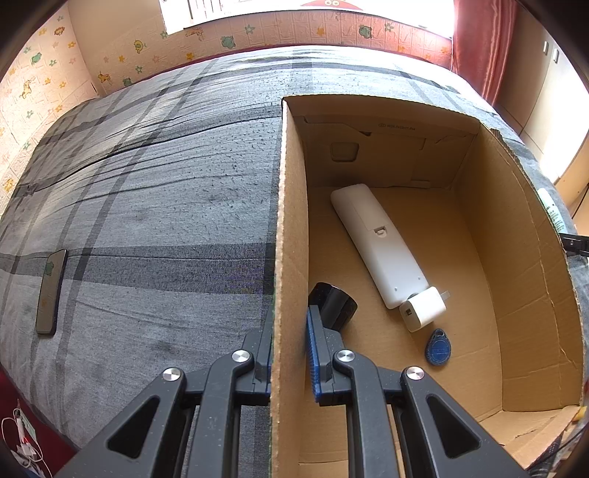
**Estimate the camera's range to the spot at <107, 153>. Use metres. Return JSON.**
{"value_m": 0.37}

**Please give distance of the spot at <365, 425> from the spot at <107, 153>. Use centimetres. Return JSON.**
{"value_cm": 62}

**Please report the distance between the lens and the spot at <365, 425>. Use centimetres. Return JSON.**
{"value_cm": 5}

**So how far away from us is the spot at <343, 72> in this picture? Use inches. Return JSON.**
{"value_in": 17}

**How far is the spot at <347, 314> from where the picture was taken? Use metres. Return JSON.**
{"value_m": 0.16}

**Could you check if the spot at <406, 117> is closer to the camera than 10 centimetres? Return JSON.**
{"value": false}

